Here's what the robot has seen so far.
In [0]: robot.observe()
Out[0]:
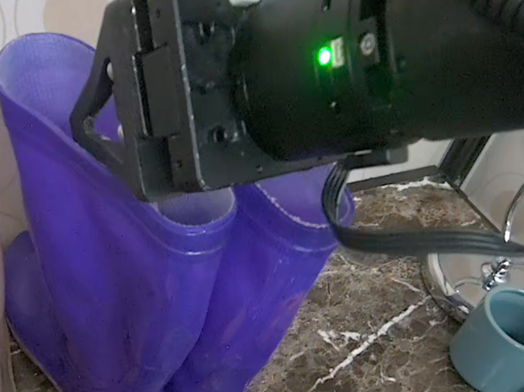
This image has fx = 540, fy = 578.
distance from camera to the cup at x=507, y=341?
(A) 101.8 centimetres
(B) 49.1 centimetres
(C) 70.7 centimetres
(B) 49.1 centimetres
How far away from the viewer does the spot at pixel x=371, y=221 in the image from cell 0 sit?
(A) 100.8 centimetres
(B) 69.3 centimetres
(B) 69.3 centimetres
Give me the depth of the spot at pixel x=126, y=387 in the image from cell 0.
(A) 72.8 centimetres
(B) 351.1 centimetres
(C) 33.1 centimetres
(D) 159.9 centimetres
(C) 33.1 centimetres
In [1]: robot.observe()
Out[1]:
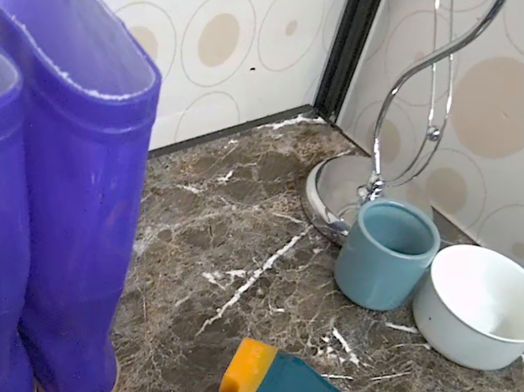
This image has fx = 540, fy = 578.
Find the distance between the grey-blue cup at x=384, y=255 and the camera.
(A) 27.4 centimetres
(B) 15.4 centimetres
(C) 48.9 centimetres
(C) 48.9 centimetres
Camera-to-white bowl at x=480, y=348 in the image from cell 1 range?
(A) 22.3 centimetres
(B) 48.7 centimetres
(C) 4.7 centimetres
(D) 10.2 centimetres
(B) 48.7 centimetres
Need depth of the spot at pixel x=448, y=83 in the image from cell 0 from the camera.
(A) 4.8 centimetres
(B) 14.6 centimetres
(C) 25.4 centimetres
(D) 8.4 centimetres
(B) 14.6 centimetres
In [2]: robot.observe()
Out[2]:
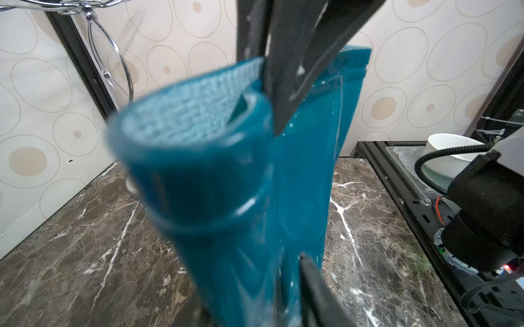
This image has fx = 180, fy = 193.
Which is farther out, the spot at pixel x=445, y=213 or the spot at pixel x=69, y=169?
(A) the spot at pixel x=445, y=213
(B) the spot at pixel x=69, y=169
(B) the spot at pixel x=69, y=169
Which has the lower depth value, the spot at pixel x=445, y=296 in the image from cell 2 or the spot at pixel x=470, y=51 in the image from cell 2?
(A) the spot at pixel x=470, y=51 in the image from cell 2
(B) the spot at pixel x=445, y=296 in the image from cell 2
(B) the spot at pixel x=445, y=296 in the image from cell 2
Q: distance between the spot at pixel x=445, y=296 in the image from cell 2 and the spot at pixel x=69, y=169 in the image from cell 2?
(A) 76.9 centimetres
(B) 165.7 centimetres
(A) 76.9 centimetres
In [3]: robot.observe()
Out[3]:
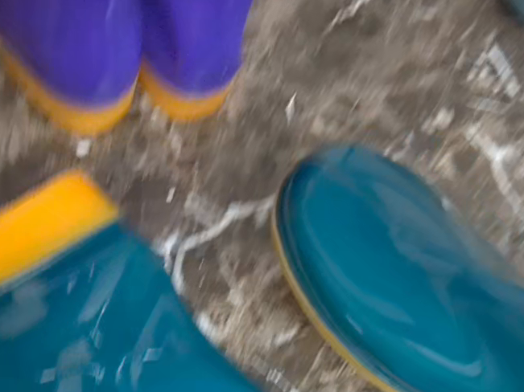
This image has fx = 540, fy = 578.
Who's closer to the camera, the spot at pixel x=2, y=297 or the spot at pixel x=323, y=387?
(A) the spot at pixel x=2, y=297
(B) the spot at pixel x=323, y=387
(A) the spot at pixel x=2, y=297
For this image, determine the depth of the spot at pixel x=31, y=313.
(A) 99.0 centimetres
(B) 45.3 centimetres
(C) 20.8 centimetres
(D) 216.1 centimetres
(C) 20.8 centimetres
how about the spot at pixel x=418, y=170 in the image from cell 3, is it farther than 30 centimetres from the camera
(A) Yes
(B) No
(A) Yes
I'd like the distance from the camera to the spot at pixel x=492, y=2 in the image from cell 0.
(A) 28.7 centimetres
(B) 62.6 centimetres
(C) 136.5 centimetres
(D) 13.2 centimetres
(D) 13.2 centimetres
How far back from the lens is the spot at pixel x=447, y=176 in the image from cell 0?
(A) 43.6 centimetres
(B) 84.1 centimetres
(B) 84.1 centimetres
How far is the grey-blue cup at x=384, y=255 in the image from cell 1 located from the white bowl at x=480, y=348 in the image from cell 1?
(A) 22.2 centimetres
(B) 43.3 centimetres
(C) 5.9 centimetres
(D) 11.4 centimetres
(D) 11.4 centimetres
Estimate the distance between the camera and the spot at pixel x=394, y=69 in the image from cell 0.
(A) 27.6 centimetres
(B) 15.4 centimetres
(B) 15.4 centimetres
